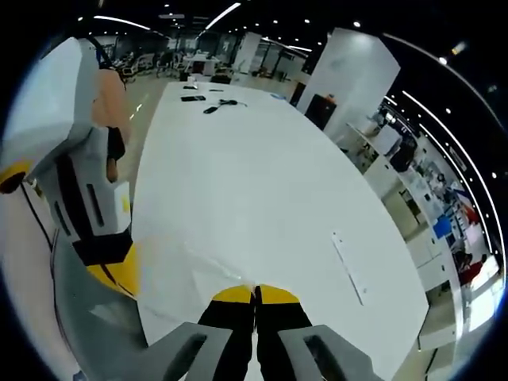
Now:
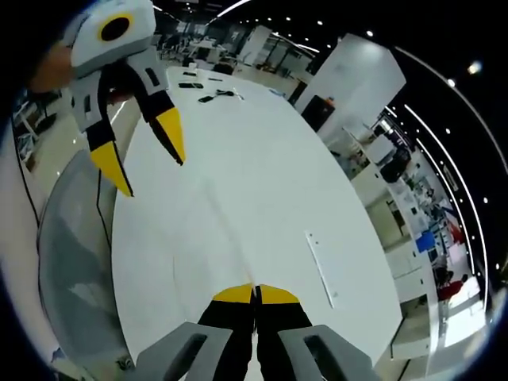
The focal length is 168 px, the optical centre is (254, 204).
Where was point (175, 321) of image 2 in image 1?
hidden
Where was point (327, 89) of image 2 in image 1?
[325, 87]
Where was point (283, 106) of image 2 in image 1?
[286, 109]
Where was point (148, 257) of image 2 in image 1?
[171, 274]
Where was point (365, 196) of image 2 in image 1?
[379, 189]
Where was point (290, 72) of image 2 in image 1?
[287, 75]
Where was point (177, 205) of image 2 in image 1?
[196, 218]
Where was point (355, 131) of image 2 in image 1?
[360, 125]
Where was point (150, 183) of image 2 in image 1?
[165, 198]
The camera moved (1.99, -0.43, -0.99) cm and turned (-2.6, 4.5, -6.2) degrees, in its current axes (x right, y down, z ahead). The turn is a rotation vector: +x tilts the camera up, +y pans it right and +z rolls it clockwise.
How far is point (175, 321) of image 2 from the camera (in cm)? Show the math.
In image 1: hidden, so can't triangulate
Estimated depth ~ 26.1 cm
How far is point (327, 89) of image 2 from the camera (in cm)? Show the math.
In image 1: (325, 87)
Lens distortion: too large to triangulate
Estimated depth ~ 225.9 cm
